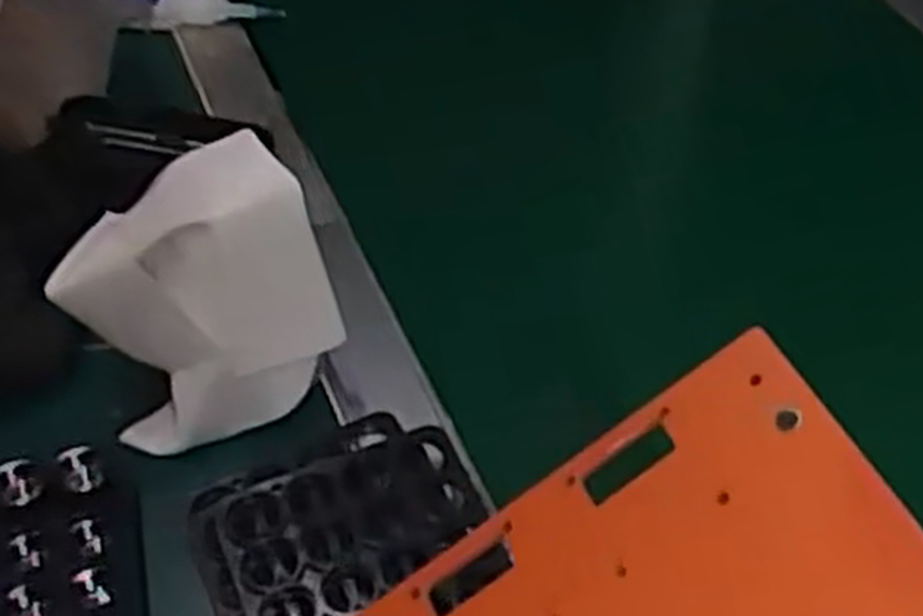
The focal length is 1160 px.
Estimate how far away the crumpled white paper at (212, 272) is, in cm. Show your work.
Edges: (157, 174), (281, 419)
Actual size ≈ 11.5 cm
Size in the image = √((281 − 157)² + (419 − 174)²) = 275 px
Depth = focal length × actual size / size in the image = 1160 × 11.5 / 275 = 48.5 cm
